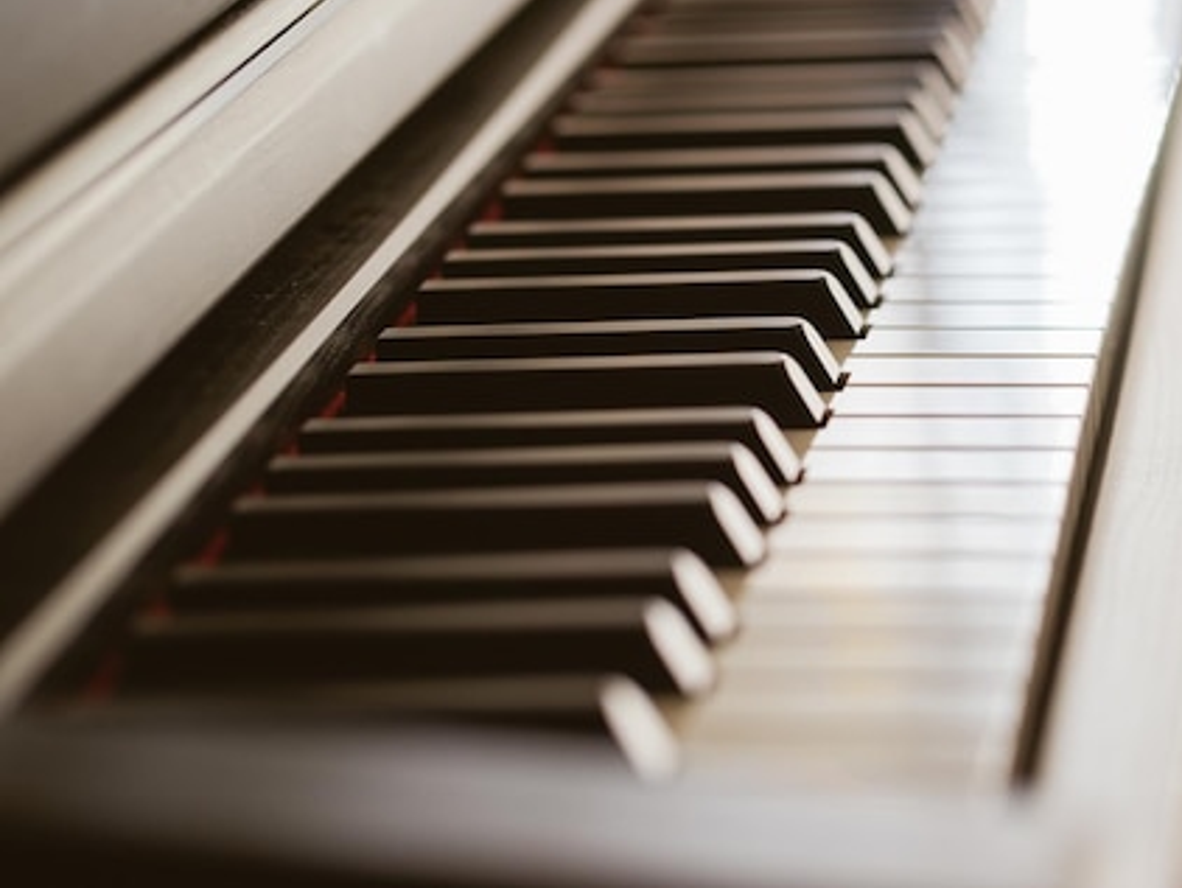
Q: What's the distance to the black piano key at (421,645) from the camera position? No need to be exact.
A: About 0.52 metres from the camera.
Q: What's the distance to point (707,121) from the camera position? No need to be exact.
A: About 0.74 metres from the camera.
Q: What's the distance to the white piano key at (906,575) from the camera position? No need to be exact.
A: About 0.55 metres from the camera.
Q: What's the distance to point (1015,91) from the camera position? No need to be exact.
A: About 0.77 metres from the camera.
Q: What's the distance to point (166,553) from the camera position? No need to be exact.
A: About 0.55 metres from the camera.
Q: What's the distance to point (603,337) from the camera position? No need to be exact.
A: About 0.63 metres from the camera.
